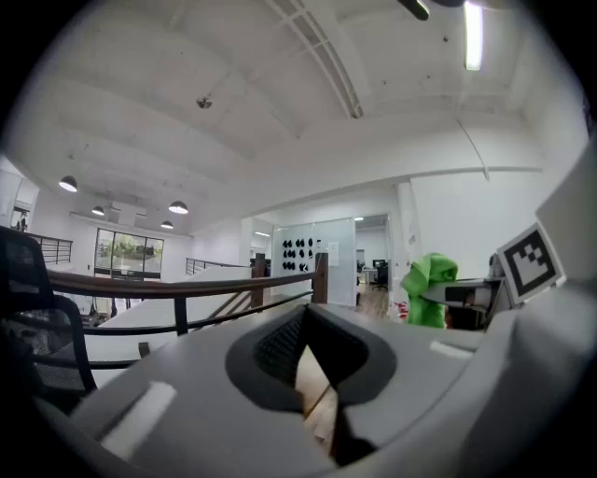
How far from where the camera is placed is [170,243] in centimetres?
441.2

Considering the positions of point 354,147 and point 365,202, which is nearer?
point 354,147

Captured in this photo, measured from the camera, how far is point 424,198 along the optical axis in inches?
48.73

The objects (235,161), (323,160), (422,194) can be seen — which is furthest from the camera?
(235,161)

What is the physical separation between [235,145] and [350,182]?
8.554 ft

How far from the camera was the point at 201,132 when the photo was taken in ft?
6.515

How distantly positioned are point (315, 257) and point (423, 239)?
1352 mm

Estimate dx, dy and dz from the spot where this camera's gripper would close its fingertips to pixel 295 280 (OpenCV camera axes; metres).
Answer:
(-0.055, 0.364, 1.200)

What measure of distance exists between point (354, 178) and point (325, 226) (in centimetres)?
234.3

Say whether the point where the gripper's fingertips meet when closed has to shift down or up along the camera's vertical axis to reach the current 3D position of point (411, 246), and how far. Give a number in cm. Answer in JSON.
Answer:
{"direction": "down", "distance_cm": 9.5}

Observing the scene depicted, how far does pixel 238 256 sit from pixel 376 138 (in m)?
3.658

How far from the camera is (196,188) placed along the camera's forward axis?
371.0cm

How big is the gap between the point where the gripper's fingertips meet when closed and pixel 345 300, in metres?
3.894

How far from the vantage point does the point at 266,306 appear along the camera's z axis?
1.011 m

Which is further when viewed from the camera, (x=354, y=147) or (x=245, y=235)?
(x=245, y=235)

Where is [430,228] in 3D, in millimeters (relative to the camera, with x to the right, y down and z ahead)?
(1400, -95, 1186)

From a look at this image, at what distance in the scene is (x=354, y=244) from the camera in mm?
3536

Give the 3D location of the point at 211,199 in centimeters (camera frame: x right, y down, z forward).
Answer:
(-290.0, -123.6, 405.6)

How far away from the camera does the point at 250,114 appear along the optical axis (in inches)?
74.81

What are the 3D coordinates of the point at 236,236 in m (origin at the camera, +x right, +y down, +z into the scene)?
(-1.647, -0.012, 3.444)

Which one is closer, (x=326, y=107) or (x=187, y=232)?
(x=326, y=107)

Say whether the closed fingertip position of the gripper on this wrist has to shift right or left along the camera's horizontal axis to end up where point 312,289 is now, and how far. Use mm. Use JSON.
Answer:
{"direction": "right", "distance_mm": 133}

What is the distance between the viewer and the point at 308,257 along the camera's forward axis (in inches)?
162.35

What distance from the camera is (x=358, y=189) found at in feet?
5.938

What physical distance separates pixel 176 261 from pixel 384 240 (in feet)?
26.614

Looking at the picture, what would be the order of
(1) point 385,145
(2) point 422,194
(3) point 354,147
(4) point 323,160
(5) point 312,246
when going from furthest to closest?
(5) point 312,246 → (4) point 323,160 → (3) point 354,147 → (1) point 385,145 → (2) point 422,194

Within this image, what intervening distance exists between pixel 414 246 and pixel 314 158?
6.568 ft
